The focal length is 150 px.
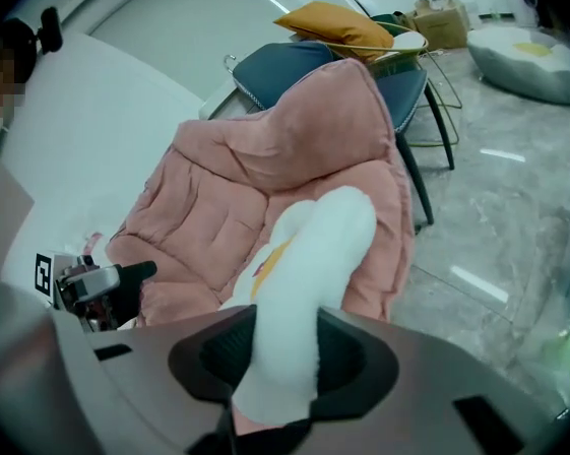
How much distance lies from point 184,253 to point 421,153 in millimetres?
1144

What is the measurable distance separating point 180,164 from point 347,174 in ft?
1.987

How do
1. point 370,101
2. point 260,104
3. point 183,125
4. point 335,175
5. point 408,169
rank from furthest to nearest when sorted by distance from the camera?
point 183,125
point 260,104
point 408,169
point 335,175
point 370,101

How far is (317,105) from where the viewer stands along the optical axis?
19.5cm

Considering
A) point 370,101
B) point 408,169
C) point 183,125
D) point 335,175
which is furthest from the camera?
point 183,125

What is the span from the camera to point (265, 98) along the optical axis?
1.383 feet

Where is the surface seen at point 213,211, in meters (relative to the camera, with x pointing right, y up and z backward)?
(-0.255, 0.057, -0.523)

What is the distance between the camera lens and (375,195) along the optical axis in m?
0.204

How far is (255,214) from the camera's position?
493mm

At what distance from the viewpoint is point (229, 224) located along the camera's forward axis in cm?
51.0

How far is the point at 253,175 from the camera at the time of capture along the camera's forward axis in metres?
0.435

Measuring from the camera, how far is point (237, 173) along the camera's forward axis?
494 millimetres

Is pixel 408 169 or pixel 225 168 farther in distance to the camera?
pixel 225 168

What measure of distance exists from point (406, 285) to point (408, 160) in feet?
1.333

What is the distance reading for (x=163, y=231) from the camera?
0.473 m

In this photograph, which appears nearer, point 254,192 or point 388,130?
point 388,130

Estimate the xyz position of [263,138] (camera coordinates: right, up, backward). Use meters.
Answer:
(-0.048, 0.199, -0.317)

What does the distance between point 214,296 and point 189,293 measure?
7.0cm

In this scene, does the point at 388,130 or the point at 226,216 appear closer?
the point at 388,130

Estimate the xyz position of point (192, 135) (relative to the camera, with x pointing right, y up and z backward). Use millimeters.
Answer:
(-340, 341, -472)

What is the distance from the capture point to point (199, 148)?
485mm

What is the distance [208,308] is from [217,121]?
55.9 cm

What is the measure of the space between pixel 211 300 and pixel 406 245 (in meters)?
0.427
